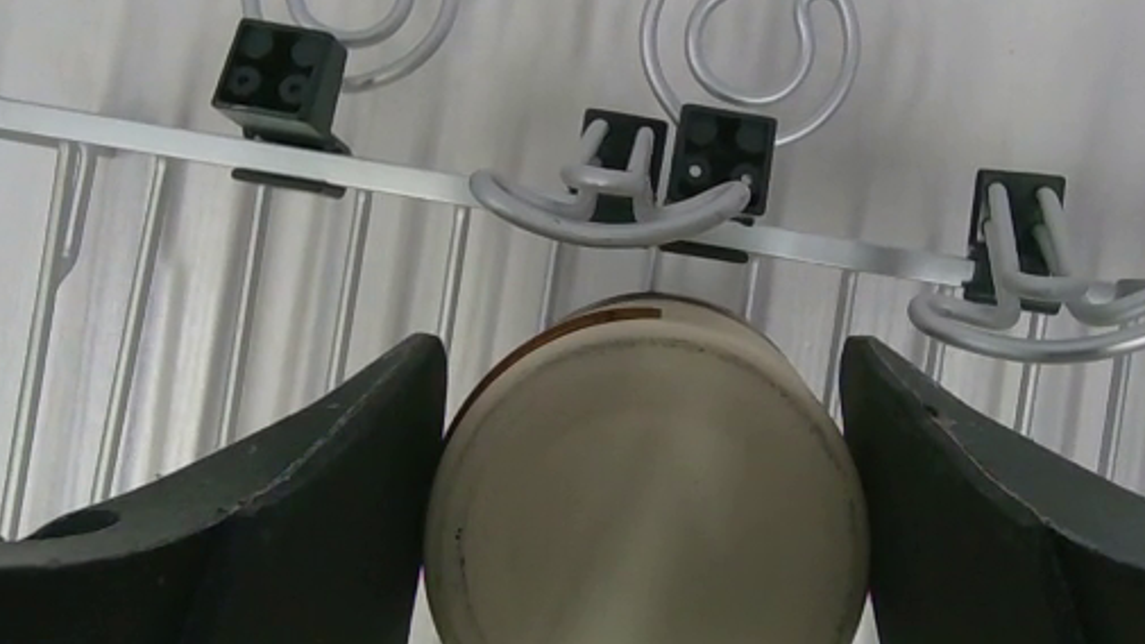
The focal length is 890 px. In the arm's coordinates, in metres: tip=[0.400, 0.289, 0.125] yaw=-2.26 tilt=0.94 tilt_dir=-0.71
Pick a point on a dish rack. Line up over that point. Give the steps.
Dish rack: at (617, 232)
Spot straight below the gripper: (648, 354)
Error right in the picture ≈ -0.005 m
Error up in the picture ≈ 0.020 m
Picture right, in the arm's axes = (cos(yaw), sin(yaw)) = (cos(-2.26), sin(-2.26)) = (-0.636, -0.772)
Picture up, in the arm's axes = (-sin(yaw), cos(yaw)) = (0.772, -0.636)
Move = error right × picture right + error up × picture up = -0.005 × (-0.636, -0.772) + 0.020 × (0.772, -0.636) = (0.019, -0.009) m
Goal = tip + move = (0.400, 0.289) + (0.019, -0.009) = (0.419, 0.280) m
Distance to move = √(0.019² + (-0.009)²) = 0.021 m
Lined up to begin with (within 0.02 m)? 0.021 ≥ 0.02, so no
